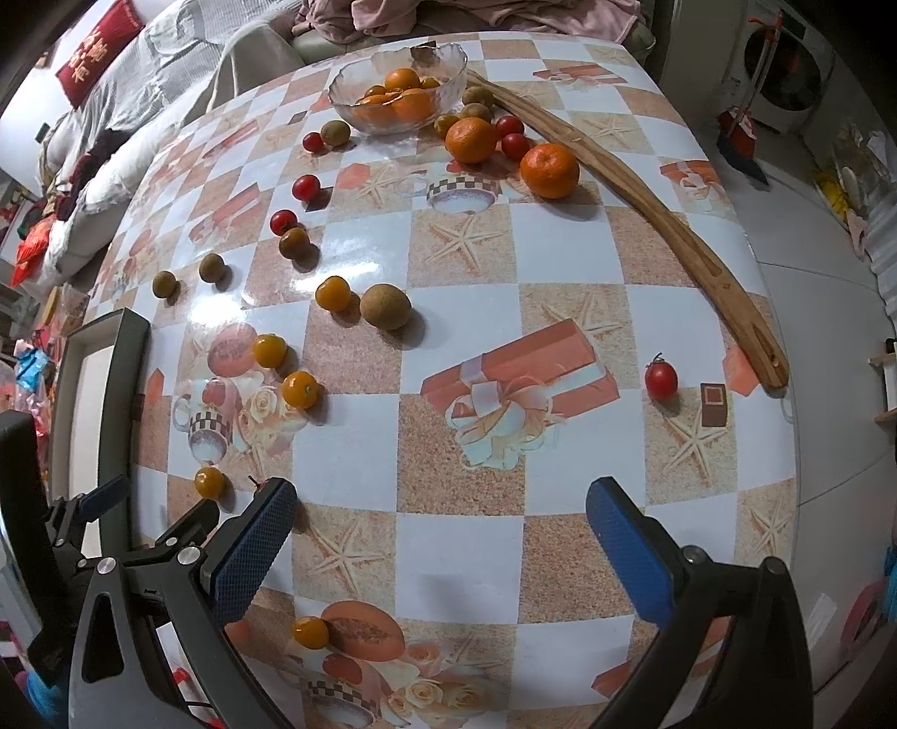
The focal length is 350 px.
Q: 50 mm wide hole, the round brown fruit at (384, 304) pass or not
A: yes
